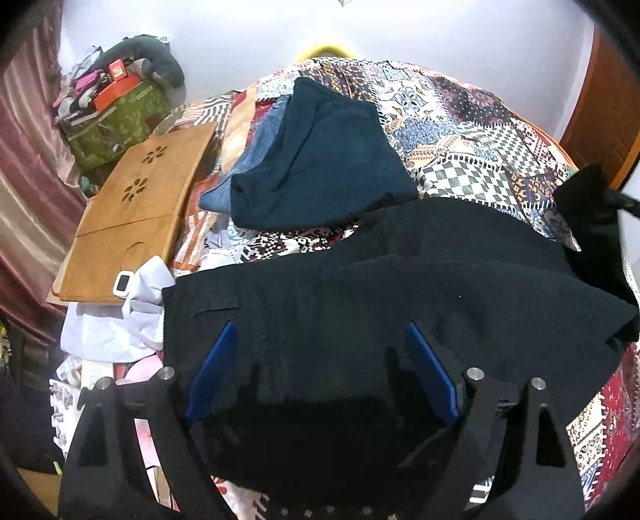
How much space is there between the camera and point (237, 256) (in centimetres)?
28.2

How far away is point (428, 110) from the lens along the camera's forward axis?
50.1 centimetres

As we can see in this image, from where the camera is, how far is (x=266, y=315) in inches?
8.20

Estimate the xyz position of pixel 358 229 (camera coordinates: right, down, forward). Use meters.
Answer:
(0.040, -0.031, 0.261)

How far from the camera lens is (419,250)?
0.635 feet

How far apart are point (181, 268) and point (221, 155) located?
0.832ft

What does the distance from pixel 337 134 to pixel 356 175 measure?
0.355ft

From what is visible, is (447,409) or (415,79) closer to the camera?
(447,409)

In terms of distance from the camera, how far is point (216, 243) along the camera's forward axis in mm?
363

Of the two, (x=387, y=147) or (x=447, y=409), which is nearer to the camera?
(x=447, y=409)

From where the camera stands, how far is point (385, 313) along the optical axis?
174 millimetres

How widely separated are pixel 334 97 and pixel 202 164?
1.053ft

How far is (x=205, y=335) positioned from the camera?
0.649 feet

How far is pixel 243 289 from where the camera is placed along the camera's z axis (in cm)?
22.3

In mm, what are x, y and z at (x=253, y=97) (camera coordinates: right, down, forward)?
(-173, -409, 515)

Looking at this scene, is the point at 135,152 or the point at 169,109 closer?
the point at 135,152

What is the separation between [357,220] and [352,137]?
178 mm

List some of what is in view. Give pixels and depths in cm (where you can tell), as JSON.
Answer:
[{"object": "green bag", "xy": [116, 124]}, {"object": "lifted cloth", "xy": [588, 224]}, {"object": "wooden lap desk", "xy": [136, 208], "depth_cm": 39.1}, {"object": "pale cloth", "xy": [116, 324], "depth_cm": 34.9}, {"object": "patchwork quilt", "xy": [460, 132], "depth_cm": 33.6}, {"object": "folded dark teal garment", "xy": [320, 160], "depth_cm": 35.7}]
